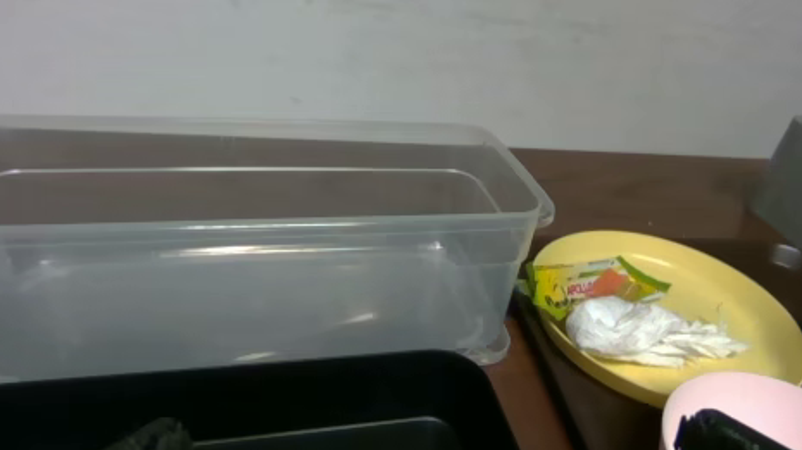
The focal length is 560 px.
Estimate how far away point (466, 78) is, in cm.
59.1
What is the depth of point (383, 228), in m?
0.268
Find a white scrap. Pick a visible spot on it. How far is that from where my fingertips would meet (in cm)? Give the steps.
Where the fingertips would meet: pixel (426, 444), depth ≈ 9.5 cm
White scrap: pixel (628, 331), depth ≈ 33.8 cm
Forward = object depth - fingertip depth = 33.8 - 9.5 = 24.3 cm
Right of the fingertips ≈ 12.0 cm
Down from the fingertips ≈ 1.8 cm
Straight-line distance = √(forward² + right² + down²) = √(24.3² + 12.0² + 1.8²) = 27.2 cm
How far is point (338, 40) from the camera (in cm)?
54.6
